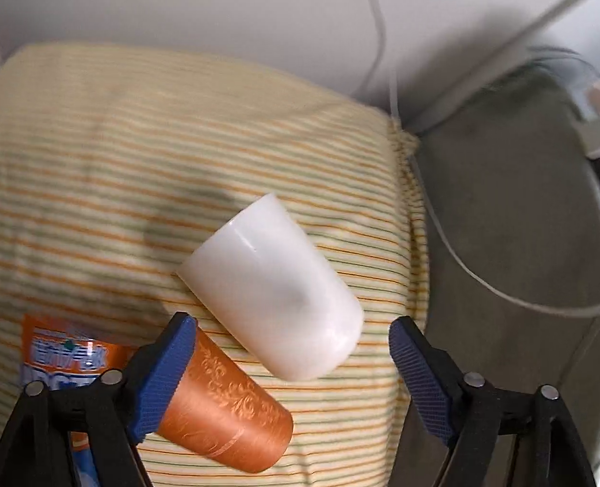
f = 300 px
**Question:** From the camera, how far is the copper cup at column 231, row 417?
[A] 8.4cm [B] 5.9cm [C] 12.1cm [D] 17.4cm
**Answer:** [C]

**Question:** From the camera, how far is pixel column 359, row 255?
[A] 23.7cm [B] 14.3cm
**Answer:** [A]

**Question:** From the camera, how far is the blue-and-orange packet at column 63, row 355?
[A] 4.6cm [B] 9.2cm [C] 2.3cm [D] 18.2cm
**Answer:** [B]

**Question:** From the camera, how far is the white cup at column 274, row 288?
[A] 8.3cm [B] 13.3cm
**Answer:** [B]

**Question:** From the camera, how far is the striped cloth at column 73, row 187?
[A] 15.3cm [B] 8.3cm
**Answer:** [A]

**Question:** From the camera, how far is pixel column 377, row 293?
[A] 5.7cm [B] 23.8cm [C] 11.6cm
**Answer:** [B]

